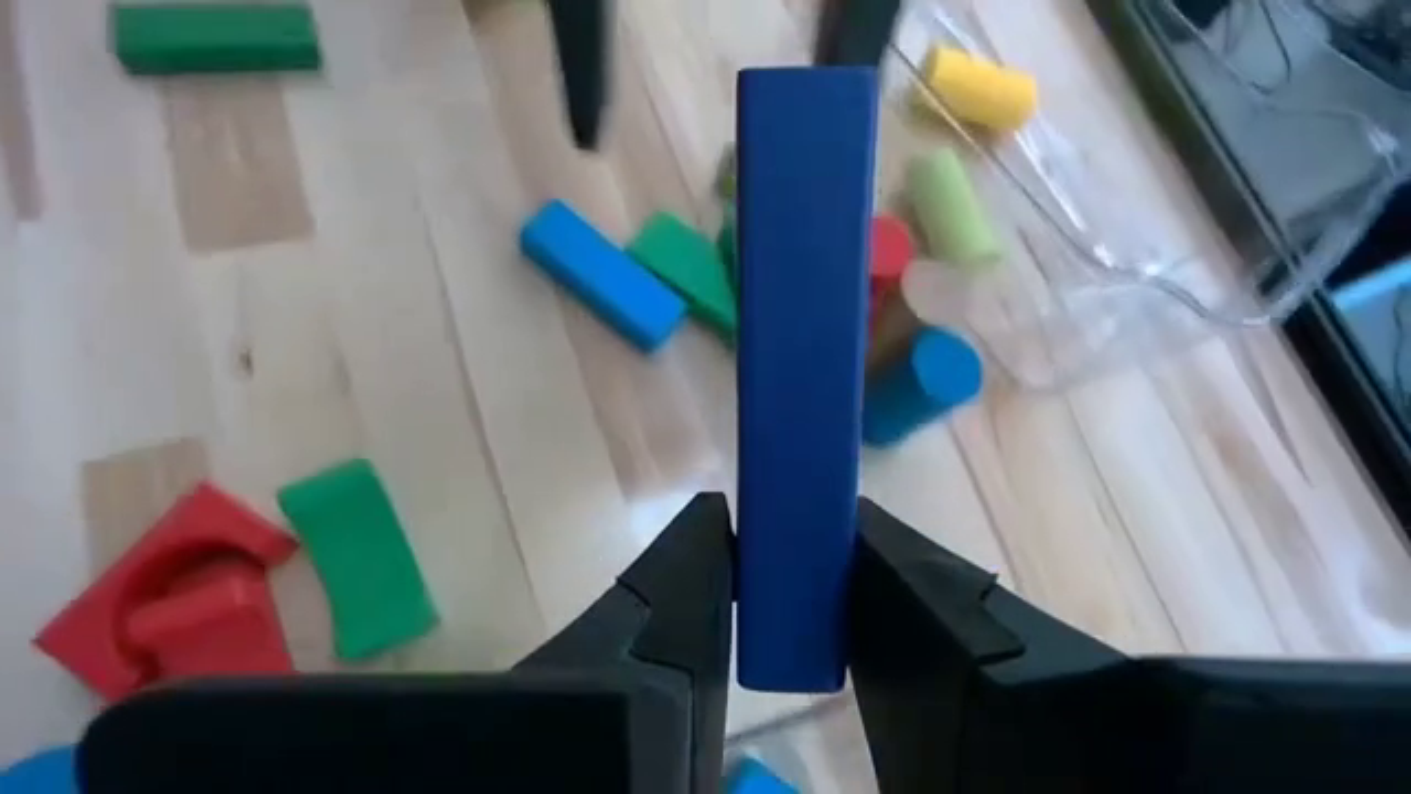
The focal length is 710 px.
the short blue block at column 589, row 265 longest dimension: 3.1 inches
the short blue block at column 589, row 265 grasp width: 1.1 inches
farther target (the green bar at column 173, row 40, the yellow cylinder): The yellow cylinder
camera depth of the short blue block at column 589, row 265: 11.9 inches
